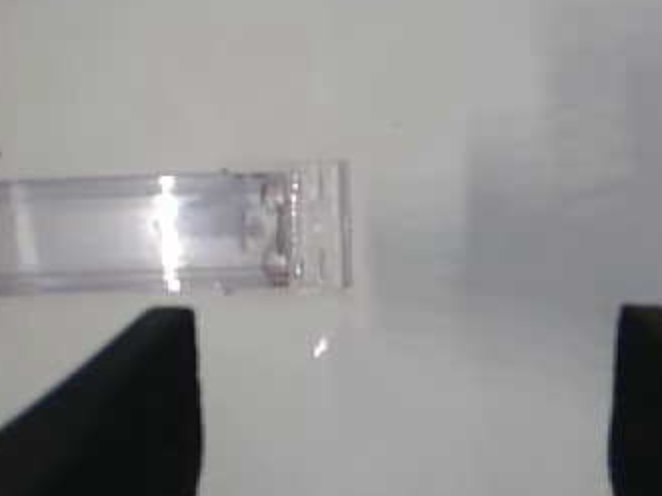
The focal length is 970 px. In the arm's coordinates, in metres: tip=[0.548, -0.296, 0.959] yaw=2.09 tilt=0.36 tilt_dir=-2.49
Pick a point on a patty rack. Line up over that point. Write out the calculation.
Patty rack: pixel (103, 233)
Spot straight below the gripper: (428, 241)
Offset right in the image ≈ -0.099 m
Offset up in the image ≈ 0.001 m
Image right, in the arm's axes = (cos(yaw), sin(yaw)) = (cos(2.09), sin(2.09)) = (-0.496, 0.868)
Image up, in the arm's axes = (-sin(yaw), cos(yaw)) = (-0.868, -0.496)
Move = offset right × image right + offset up × image up = -0.099 × (-0.496, 0.868) + 0.001 × (-0.868, -0.496) = (0.048, -0.086) m
Goal = tip + move = (0.548, -0.296) + (0.048, -0.086) = (0.596, -0.382) m
Distance to move = √(0.048² + (-0.086)²) = 0.098 m
Lined up already (within 0.02 m)? 0.098 ≥ 0.02, so no
